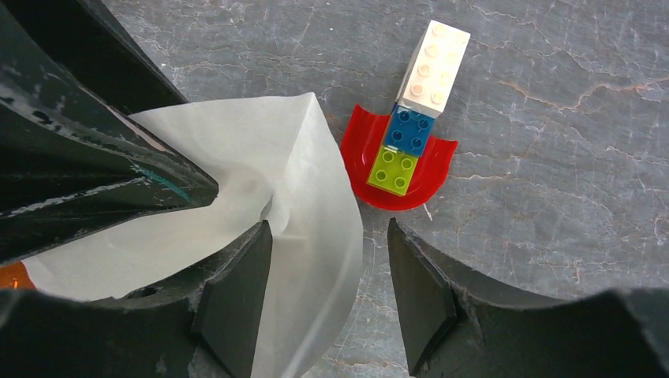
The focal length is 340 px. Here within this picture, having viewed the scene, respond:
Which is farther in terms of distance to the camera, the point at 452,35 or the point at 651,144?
the point at 651,144

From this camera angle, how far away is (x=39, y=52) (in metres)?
0.069

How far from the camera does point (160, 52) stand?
327 mm

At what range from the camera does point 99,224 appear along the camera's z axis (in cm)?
11.4

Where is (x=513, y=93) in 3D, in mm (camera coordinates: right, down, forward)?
(174, -94, 328)

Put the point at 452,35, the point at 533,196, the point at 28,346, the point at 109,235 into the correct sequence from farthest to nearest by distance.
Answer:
the point at 533,196 → the point at 452,35 → the point at 109,235 → the point at 28,346

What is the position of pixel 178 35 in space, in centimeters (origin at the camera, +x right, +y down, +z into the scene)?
(-14.9, -15.1, 32.8)

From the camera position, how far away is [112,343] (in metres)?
0.047

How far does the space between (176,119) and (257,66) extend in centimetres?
21.6

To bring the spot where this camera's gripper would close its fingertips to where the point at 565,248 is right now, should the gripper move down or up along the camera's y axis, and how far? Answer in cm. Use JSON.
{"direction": "down", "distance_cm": 3.9}

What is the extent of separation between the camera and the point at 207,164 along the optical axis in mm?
129

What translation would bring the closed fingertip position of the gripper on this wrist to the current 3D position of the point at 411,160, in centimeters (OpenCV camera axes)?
(6.4, -4.0, 12.1)

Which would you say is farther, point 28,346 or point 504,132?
point 504,132

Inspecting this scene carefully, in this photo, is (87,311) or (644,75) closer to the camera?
(87,311)

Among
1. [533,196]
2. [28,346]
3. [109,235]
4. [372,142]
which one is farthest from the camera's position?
[533,196]

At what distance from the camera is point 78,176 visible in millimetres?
97

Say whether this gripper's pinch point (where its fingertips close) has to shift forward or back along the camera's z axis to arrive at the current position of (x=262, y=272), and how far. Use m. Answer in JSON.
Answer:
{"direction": "back", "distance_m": 0.023}

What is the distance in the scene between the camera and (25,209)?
0.299 ft

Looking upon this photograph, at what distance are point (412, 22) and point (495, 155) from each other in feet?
0.498

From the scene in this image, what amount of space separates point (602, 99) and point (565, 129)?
0.048 metres

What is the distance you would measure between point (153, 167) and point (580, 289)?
37.3 cm

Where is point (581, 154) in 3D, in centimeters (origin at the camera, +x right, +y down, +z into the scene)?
(23.9, -3.4, 32.5)

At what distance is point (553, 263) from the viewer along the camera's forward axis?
1.048 feet

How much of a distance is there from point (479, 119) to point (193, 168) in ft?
0.933

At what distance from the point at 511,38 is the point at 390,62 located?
0.122m

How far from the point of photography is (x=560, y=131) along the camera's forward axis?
0.326 m

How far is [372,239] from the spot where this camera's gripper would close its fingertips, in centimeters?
17.6
